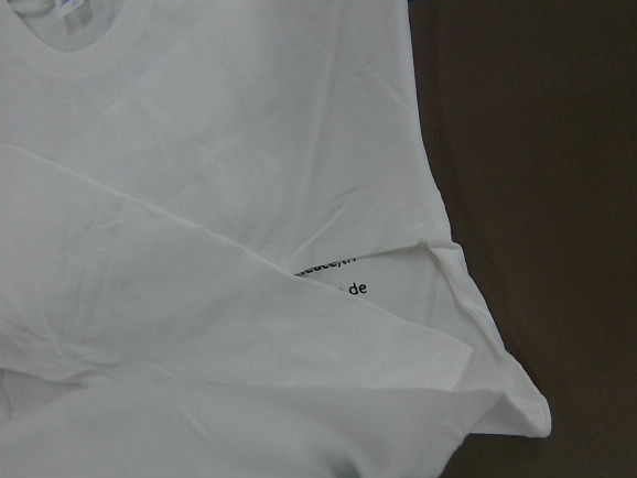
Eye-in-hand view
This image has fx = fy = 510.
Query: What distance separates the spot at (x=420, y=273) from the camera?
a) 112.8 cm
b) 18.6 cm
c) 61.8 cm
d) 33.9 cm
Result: d
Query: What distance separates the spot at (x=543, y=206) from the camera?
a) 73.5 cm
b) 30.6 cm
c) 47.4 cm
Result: b
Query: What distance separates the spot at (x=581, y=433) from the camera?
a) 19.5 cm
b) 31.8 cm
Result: b
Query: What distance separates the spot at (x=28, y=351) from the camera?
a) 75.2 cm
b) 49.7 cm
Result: b
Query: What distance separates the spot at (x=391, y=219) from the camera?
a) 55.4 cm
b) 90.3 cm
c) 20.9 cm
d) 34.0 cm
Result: d
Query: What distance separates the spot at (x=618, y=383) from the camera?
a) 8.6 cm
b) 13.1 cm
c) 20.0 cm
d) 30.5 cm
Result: d
